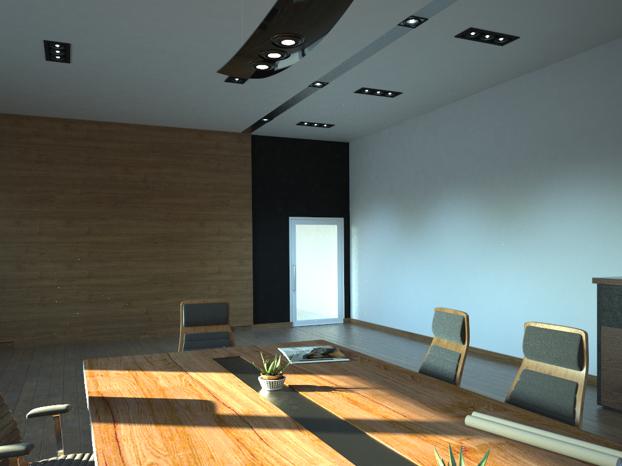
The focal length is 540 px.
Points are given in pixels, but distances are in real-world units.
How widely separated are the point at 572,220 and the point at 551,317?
1.20 metres

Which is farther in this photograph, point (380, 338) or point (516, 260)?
point (380, 338)

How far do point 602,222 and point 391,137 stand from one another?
14.9 ft

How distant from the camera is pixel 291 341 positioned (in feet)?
29.5

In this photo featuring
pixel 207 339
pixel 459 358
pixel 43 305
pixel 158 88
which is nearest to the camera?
pixel 459 358

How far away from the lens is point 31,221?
28.7 ft

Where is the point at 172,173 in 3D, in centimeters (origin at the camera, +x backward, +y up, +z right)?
(-970, 105, -245)

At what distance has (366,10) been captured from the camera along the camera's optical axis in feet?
16.7

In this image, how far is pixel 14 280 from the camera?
8.63m

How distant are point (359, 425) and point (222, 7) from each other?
13.4 feet

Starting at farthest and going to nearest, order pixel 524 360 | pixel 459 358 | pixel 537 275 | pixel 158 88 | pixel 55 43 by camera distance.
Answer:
pixel 158 88 > pixel 537 275 > pixel 55 43 > pixel 459 358 > pixel 524 360

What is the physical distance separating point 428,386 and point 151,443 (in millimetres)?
1469

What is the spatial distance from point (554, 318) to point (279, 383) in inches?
189

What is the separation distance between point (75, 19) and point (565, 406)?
519 cm

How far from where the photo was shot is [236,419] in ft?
7.60

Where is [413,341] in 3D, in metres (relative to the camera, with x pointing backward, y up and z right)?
(-8.82, -1.78, 1.67)

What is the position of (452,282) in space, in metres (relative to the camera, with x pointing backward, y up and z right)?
(-8.23, -0.76, 2.14)

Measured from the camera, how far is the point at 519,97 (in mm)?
7059

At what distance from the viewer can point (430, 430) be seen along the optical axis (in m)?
2.14

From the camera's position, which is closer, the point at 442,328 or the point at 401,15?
the point at 442,328

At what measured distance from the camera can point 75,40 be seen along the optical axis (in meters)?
5.74

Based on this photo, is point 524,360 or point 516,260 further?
point 516,260

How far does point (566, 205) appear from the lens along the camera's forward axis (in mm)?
6361
